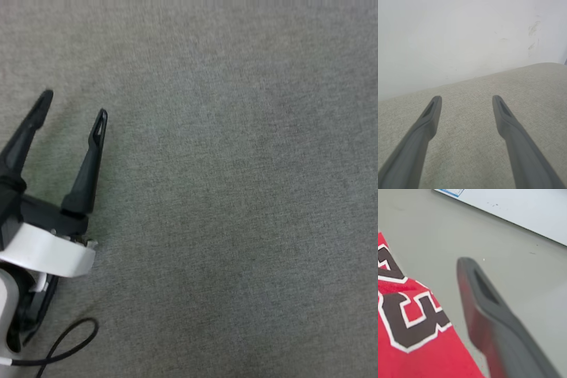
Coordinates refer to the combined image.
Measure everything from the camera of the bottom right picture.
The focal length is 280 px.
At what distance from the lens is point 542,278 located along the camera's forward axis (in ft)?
2.86

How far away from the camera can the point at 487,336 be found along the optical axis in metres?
0.08

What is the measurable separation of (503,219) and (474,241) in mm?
159

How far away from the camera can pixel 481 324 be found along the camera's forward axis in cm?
8.7

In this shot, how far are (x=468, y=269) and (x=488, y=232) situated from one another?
75.9 centimetres

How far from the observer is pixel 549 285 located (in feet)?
2.87

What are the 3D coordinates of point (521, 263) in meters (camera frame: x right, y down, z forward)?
(0.131, -0.058, 0.854)

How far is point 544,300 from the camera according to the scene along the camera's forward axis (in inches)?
32.56

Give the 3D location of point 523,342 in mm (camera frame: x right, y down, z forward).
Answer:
(12, 14, 78)

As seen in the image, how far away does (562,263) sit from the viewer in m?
0.95

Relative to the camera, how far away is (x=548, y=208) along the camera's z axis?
2.716 feet

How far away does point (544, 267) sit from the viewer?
902 mm
